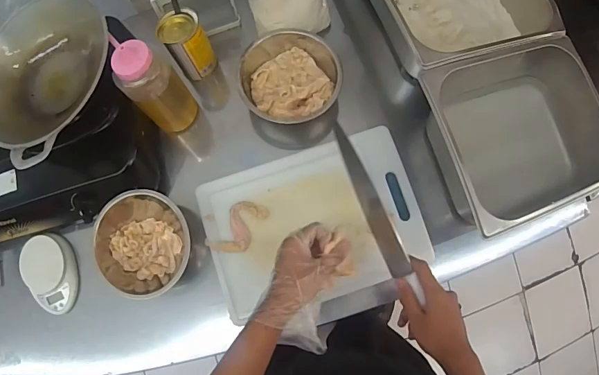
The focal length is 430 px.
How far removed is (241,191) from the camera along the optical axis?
69.3 cm

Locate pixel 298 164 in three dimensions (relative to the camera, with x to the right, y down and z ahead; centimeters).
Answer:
(-0.2, -3.8, 71.4)

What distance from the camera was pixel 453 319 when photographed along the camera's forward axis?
51.7cm

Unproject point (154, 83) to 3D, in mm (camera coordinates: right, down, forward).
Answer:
(-208, -151, 577)

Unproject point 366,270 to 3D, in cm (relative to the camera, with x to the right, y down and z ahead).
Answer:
(12.0, 14.5, 73.6)

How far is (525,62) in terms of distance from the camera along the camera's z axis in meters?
0.657

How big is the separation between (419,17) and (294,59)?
0.277 m

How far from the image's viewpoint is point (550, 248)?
1.476 meters

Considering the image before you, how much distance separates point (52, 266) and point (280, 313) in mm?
457

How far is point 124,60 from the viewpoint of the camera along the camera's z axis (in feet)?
1.769

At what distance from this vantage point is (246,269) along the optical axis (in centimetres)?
67.6

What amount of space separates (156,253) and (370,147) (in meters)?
0.398

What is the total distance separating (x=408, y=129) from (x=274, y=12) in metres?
0.348

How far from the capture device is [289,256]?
539 millimetres

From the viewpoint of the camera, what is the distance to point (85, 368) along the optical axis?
2.163 ft

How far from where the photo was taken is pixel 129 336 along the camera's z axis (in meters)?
0.679

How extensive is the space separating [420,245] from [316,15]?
43.5 centimetres
